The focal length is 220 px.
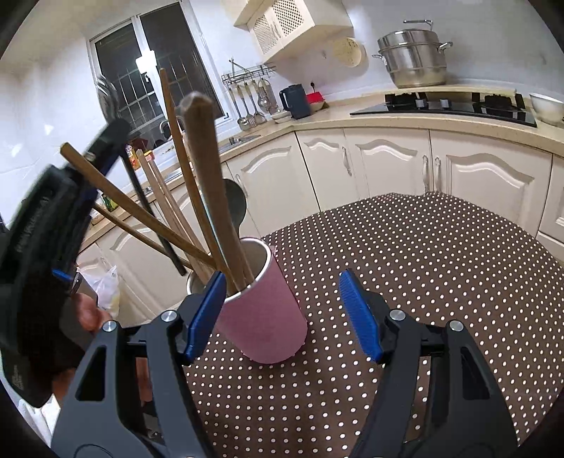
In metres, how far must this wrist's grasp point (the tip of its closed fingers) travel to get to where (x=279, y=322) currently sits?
0.06

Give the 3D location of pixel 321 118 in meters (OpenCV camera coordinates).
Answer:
(0.192, -0.489, 0.994)

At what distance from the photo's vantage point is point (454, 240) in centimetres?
21.7

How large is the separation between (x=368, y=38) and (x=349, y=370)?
1439mm

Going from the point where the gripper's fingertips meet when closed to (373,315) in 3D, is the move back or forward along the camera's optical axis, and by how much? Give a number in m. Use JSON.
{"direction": "back", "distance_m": 0.053}

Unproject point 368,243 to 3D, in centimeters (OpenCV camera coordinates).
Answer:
(11.8, 3.6, 28.4)

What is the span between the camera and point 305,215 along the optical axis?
1340 mm

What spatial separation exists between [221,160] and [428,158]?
889 millimetres

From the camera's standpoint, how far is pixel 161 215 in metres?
0.95

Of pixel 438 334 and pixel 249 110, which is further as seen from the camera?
pixel 249 110

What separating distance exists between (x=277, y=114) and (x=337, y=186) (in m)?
0.75

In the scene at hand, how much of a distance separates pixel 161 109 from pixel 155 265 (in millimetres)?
1135

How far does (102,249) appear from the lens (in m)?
0.84

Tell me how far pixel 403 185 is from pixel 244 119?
124.1 centimetres

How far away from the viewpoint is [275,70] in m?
1.47

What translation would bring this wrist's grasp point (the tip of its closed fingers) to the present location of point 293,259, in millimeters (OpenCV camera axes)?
(14, 25, 183)

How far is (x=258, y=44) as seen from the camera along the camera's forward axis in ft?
4.24

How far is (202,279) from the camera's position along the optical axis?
0.582 ft

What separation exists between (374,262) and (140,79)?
6.076ft

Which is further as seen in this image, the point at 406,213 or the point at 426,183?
the point at 426,183

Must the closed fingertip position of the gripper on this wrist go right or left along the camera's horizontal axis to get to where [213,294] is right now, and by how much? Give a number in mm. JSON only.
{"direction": "left", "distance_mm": 34}

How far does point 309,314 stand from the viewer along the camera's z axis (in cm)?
22.4

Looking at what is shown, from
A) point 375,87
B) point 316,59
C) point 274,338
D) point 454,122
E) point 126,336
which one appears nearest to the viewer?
point 126,336

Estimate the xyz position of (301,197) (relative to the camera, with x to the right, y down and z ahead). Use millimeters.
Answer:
(110, -117, 1287)

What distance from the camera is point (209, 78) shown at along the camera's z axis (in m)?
1.35

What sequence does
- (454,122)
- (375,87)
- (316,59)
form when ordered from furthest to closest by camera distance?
(316,59), (375,87), (454,122)
